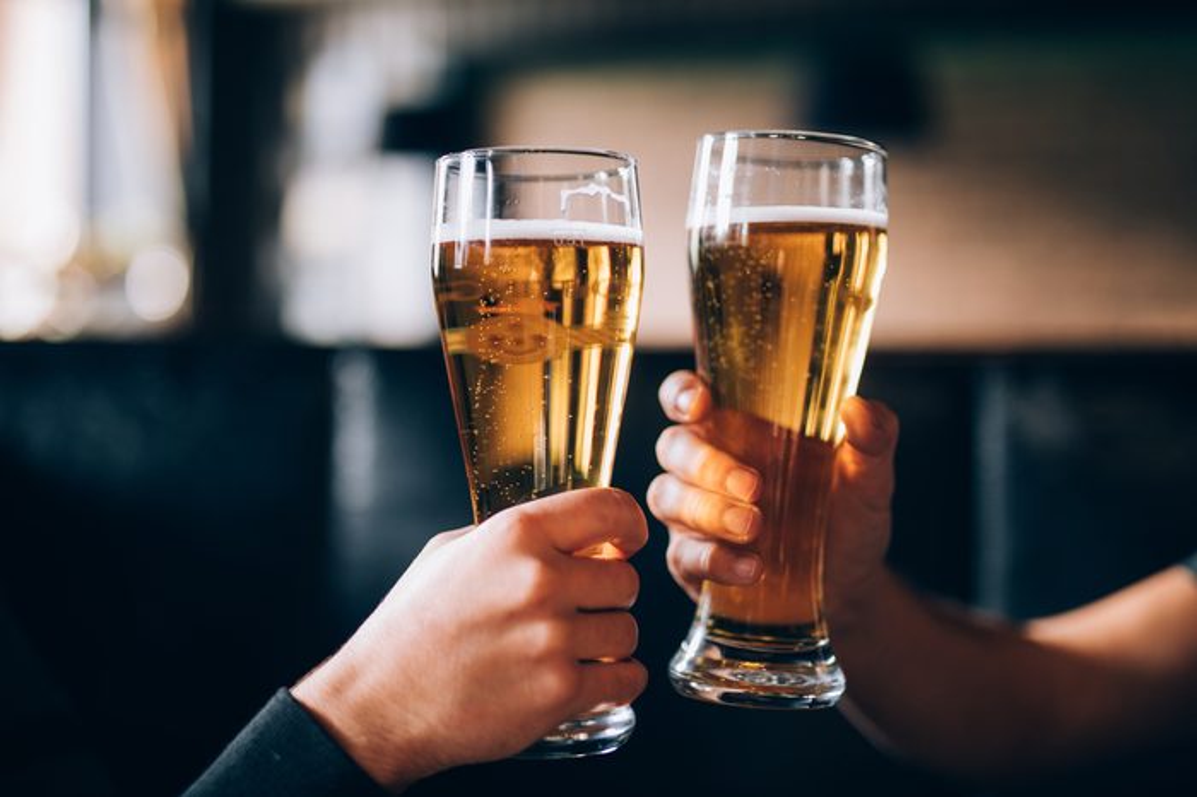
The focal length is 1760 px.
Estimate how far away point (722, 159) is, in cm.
68.7
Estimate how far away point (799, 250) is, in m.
0.674
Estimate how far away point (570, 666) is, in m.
0.595
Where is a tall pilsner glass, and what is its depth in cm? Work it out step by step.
Pixel: (541, 337)
Edge pixels: (525, 153), (566, 753)
Apparent span = √((566 - 525)² + (753 - 153)²) = 601 px
Physical span ≈ 22.3 cm
Depth = focal length × physical span / apparent span = 1760 × 22.3 / 601 = 65.3 cm
